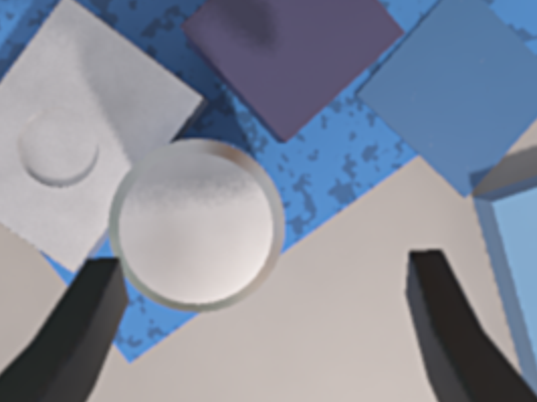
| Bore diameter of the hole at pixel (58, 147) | 36mm |
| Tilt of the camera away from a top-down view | 6° |
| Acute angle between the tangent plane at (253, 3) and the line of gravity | 90° |
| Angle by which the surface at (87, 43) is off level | 0° |
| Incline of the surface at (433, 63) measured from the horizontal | 0° |
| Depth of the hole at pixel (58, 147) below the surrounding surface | 5mm |
